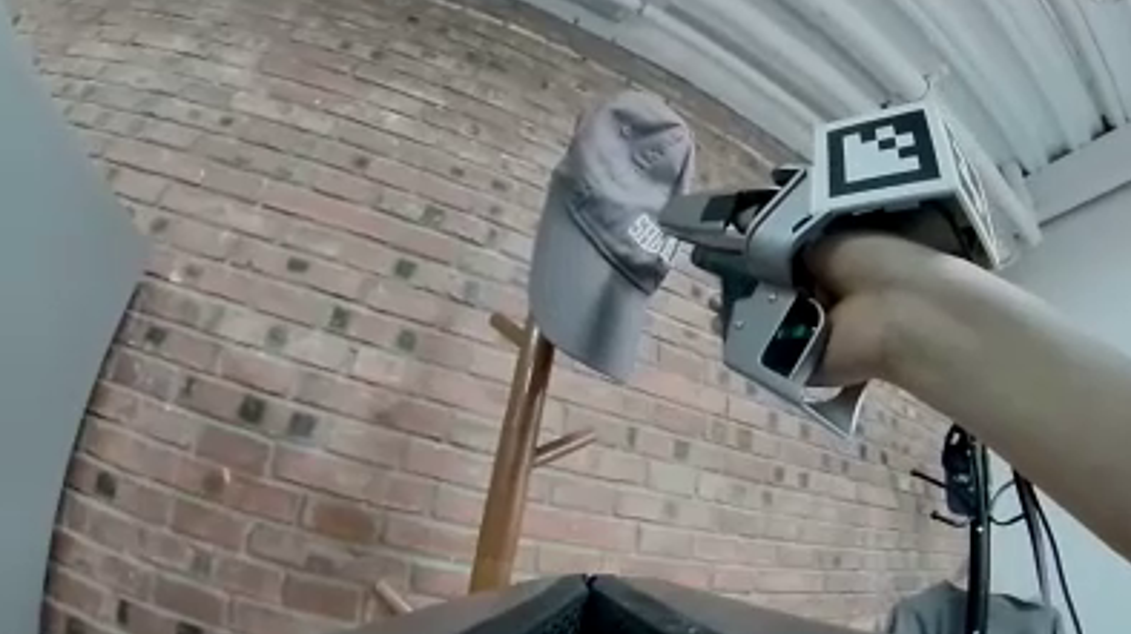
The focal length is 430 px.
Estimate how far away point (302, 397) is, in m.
0.585
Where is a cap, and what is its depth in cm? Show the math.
Pixel: (601, 242)
Endpoints: (543, 206), (674, 250)
Apparent span = sqrt((674 - 543)**2 + (250 - 206)**2) = 138 px
Real span ~ 10.5 cm
Depth = focal length * real span / apparent span = 430 * 10.5 / 138 = 32.7 cm
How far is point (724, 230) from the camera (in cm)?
24.6
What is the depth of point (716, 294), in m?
0.984
